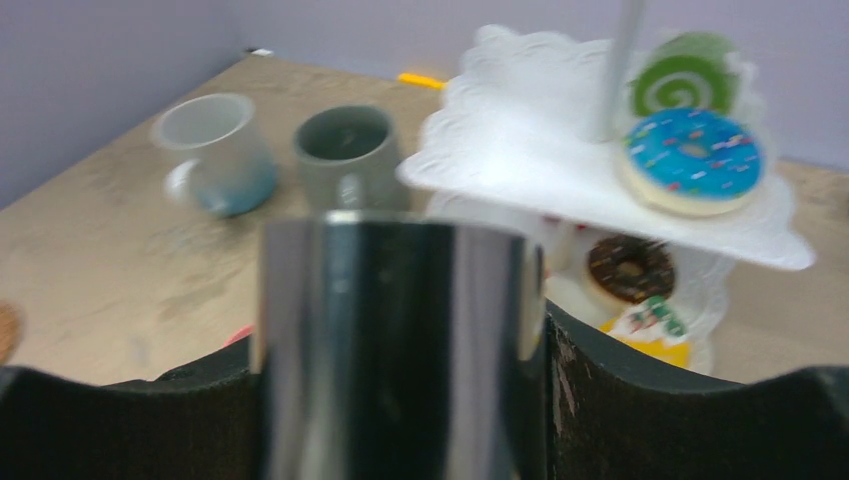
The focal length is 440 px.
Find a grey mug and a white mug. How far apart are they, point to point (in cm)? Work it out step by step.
Grey mug: pixel (345, 140), depth: about 41.9 cm
White mug: pixel (222, 180), depth: about 39.3 cm
Gap in the image plane: about 11.5 cm
Depth gap = 41.9 - 39.3 = 2.6 cm
Distance = sqrt(gap in the image plane^2 + depth gap^2) = sqrt(11.5^2 + 2.6^2) = 11.8 cm
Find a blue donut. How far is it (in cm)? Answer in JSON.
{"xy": [694, 152], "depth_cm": 21.8}
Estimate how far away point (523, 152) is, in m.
0.260
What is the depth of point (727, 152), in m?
0.217
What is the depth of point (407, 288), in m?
0.072
